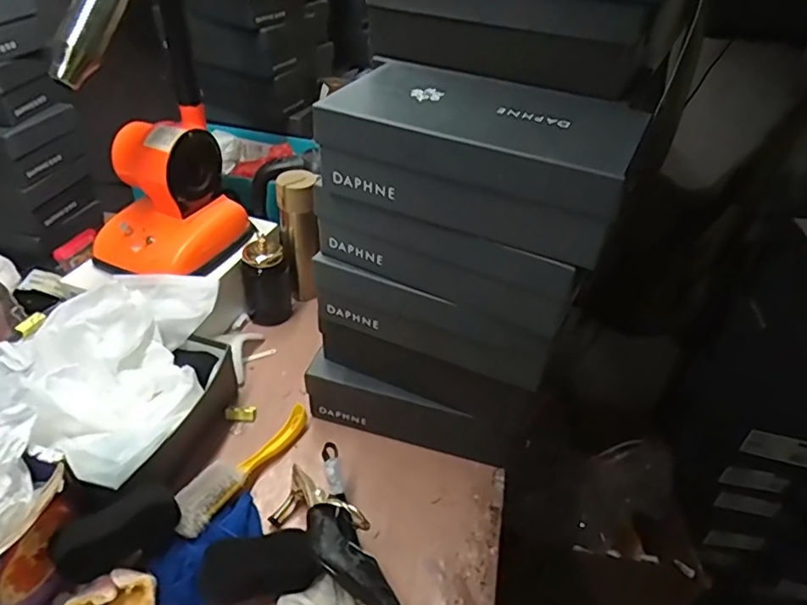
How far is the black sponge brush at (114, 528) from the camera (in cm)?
63.7
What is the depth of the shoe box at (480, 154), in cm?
58.6
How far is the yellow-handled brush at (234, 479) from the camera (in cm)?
76.4
